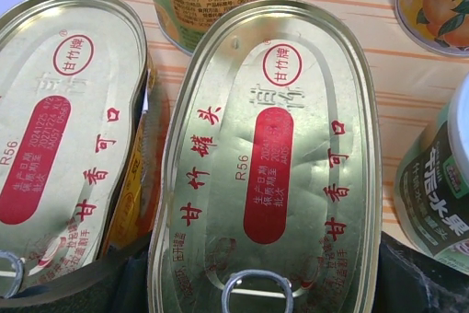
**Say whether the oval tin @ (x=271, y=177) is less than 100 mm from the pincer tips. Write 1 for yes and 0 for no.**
1

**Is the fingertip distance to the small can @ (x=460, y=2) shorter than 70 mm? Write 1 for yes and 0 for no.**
0

